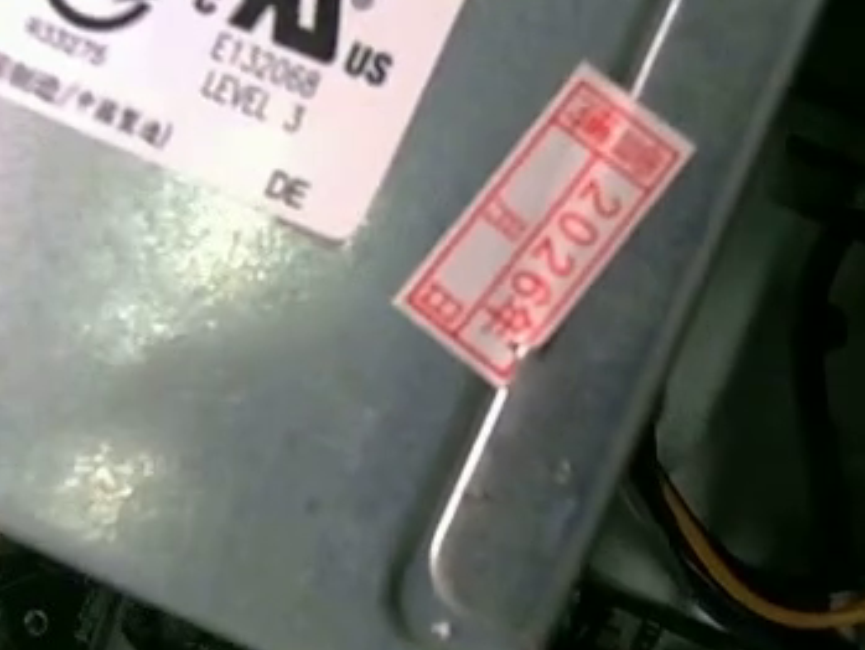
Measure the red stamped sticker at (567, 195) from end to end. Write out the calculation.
Actual span ~ 1.5 cm
Endpoints: (448, 346), (638, 107)
Span in the image = sqrt((638 - 448)**2 + (346 - 107)**2) = 305 px
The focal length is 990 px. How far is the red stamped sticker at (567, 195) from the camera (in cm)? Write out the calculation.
Distance from the camera = focal length * actual span / span in the image = 990 * 1.5 / 305 = 4.9 cm
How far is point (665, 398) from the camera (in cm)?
19.9
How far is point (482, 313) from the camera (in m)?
0.047
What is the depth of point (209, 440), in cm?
4.6
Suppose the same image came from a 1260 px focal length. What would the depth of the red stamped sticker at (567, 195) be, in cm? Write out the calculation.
Distance from the camera = focal length * actual span / span in the image = 1260 * 1.5 / 305 = 6.2 cm
